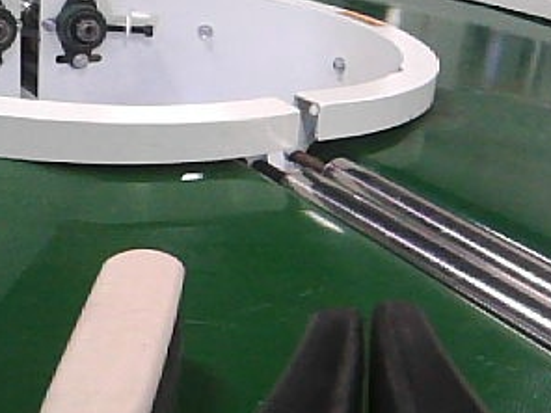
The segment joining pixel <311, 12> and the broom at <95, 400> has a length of 88.2 centimetres.
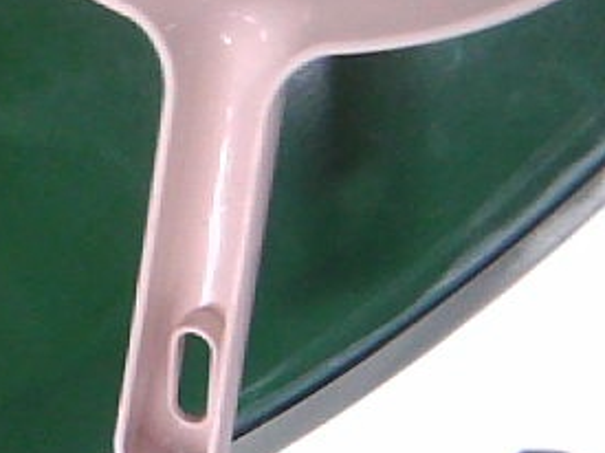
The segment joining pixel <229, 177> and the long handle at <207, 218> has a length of 1.2 centimetres.
